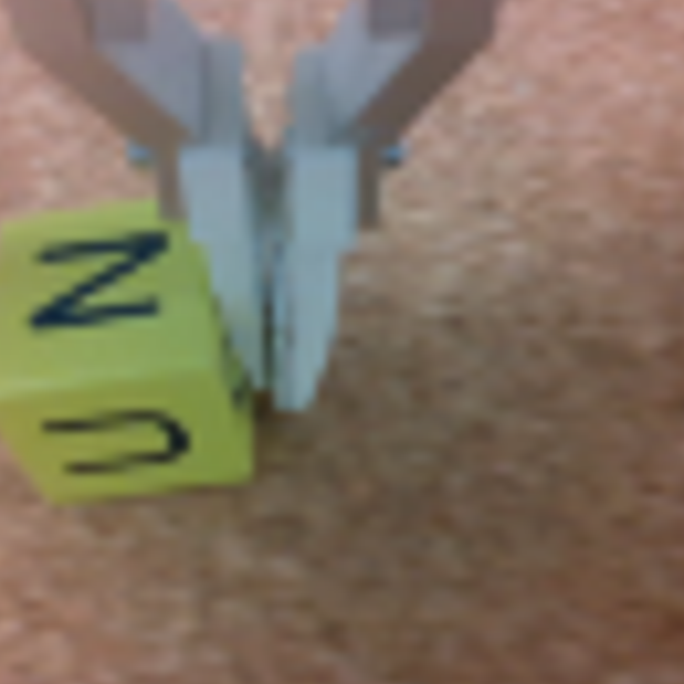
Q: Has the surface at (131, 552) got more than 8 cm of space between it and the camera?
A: yes
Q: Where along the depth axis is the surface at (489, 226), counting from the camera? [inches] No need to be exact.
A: 8 in
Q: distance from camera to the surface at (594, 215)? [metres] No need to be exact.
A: 0.20 m
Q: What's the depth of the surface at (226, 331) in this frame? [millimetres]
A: 220 mm
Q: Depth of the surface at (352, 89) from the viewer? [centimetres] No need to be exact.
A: 19 cm
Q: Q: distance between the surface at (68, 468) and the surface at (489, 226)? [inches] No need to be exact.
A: 3 in
